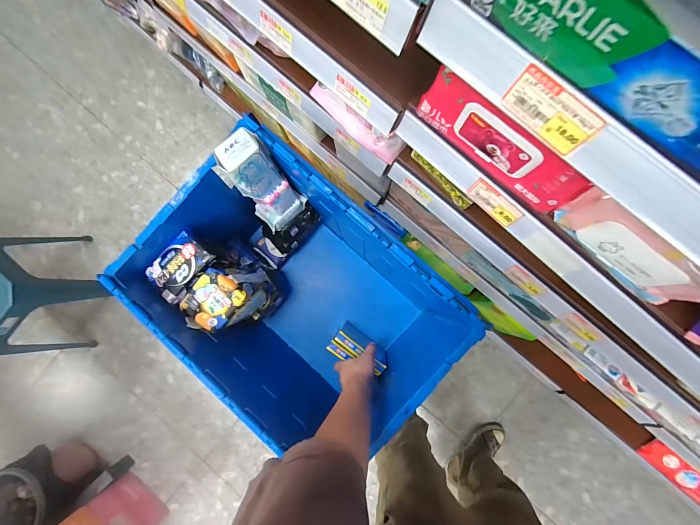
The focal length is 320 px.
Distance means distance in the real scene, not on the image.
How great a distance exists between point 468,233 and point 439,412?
3.561ft

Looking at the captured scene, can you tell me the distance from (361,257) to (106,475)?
5.150ft

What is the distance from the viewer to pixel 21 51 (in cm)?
164.7

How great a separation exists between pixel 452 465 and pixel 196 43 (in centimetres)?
172.2

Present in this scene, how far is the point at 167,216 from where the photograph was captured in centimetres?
61.8

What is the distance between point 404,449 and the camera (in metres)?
0.727

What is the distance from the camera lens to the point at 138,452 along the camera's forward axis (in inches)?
59.77

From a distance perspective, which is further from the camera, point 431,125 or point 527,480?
point 527,480

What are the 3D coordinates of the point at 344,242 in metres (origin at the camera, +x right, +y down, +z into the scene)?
(-0.015, -0.057, 0.928)

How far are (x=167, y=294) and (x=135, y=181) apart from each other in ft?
3.931

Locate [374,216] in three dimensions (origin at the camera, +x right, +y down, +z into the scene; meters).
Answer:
(0.078, -0.146, 1.009)

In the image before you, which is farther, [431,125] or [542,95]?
[431,125]

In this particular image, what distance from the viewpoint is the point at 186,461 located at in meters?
1.455

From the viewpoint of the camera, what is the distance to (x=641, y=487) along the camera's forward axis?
1.377m

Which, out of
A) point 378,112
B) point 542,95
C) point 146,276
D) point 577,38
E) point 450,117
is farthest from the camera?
point 146,276

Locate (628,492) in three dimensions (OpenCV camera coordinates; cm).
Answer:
(122.7, 101.4, 140.0)

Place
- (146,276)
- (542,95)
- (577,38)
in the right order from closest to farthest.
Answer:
(577,38) < (542,95) < (146,276)

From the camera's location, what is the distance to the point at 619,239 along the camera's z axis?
33.2 cm

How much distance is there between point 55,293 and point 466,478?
5.352ft

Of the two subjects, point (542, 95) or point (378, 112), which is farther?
point (378, 112)

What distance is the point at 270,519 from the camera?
0.981 feet

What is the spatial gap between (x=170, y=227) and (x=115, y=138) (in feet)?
4.177

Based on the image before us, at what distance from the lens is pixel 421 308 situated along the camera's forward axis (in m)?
0.903
